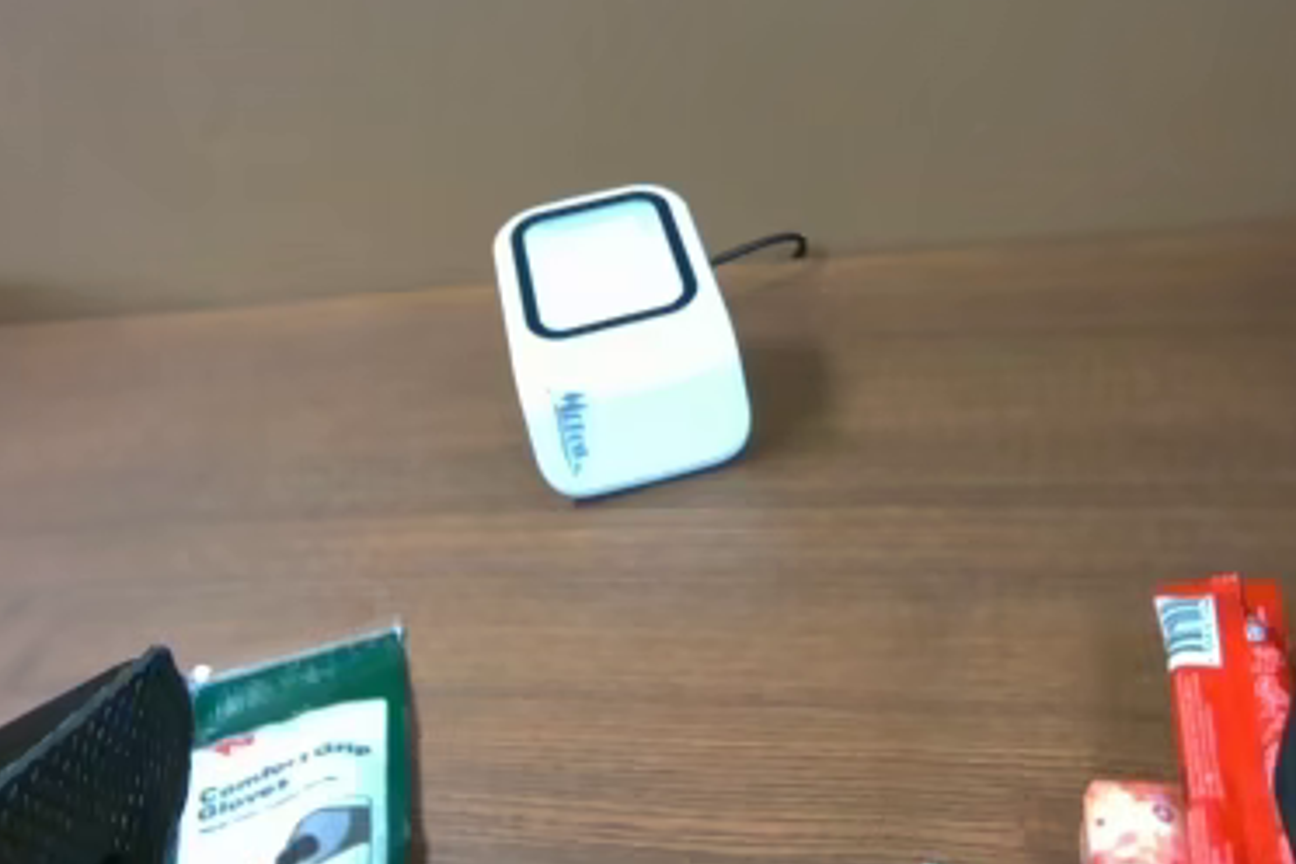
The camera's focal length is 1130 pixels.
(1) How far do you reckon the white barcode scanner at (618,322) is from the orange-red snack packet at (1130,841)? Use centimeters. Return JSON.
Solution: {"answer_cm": 27.1}
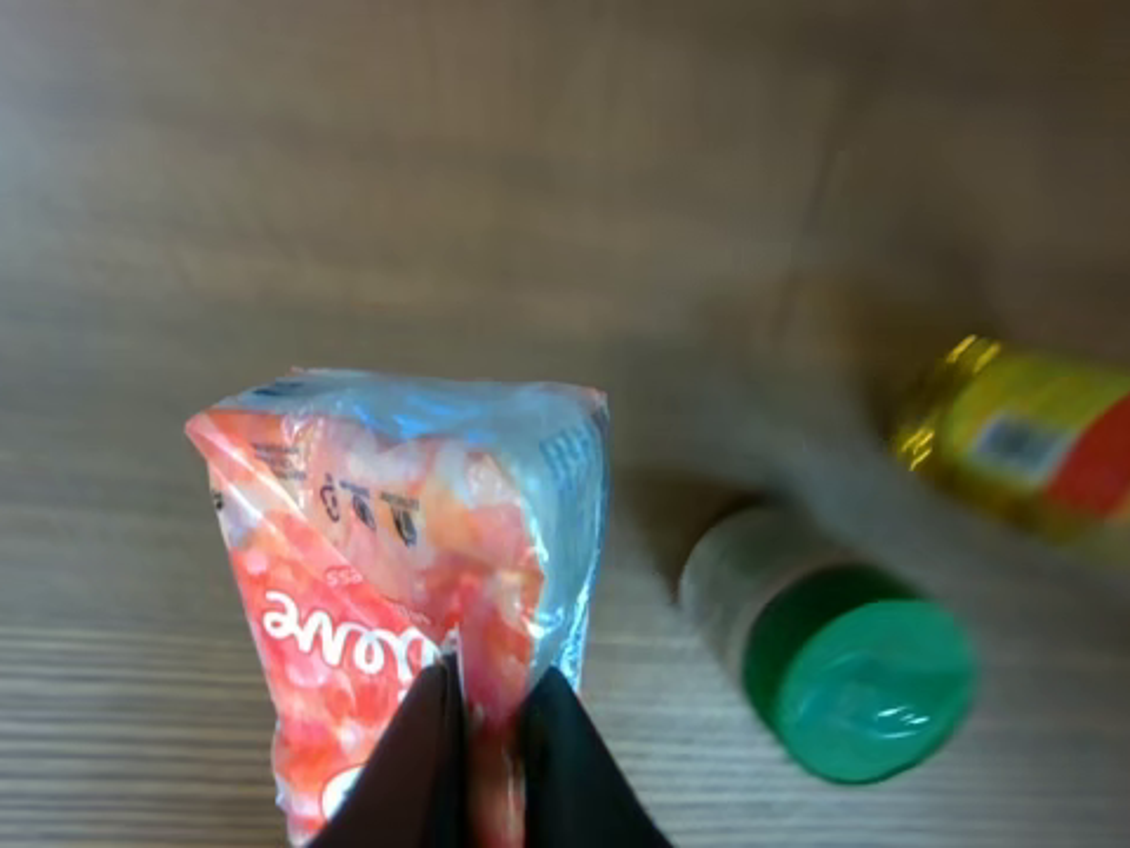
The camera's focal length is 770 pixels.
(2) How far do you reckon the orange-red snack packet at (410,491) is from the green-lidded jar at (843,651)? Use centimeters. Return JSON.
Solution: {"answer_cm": 19.0}
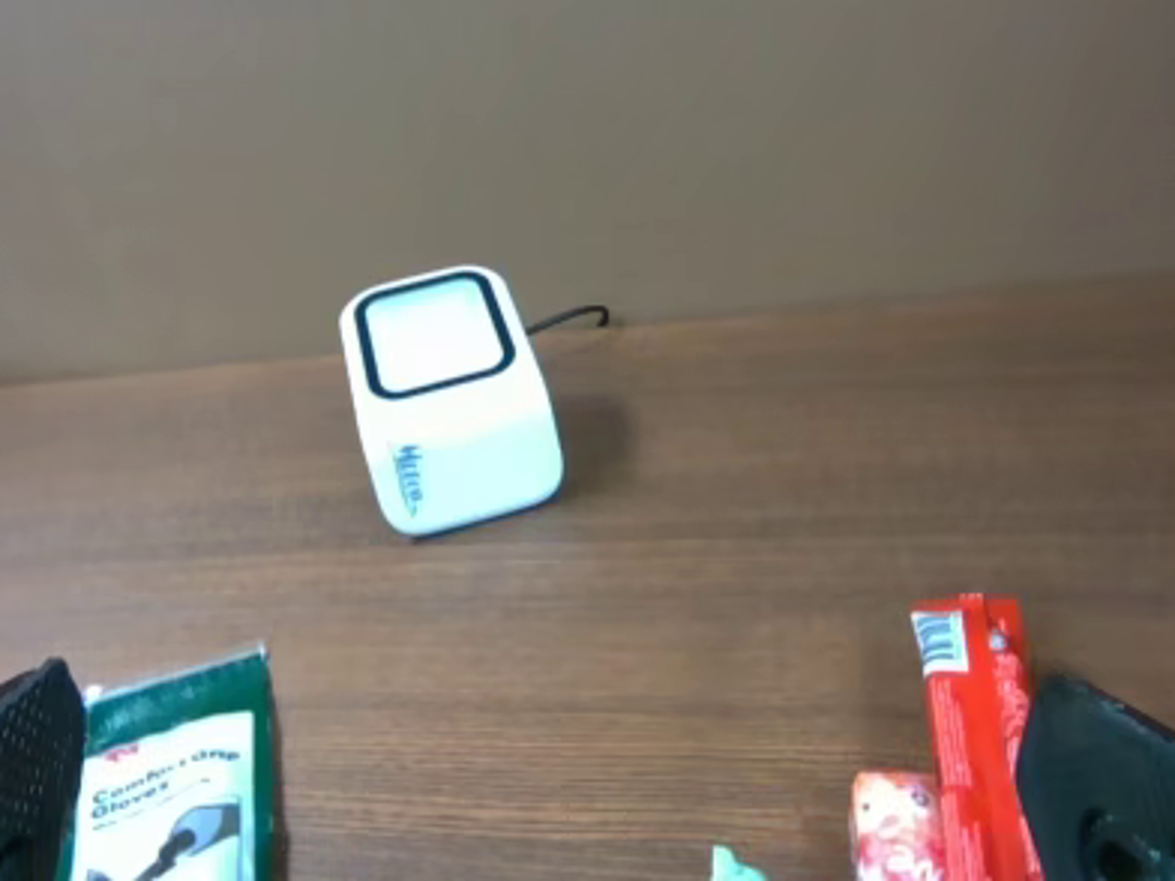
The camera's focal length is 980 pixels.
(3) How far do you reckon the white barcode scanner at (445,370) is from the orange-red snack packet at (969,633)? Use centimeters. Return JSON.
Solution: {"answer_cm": 25.9}
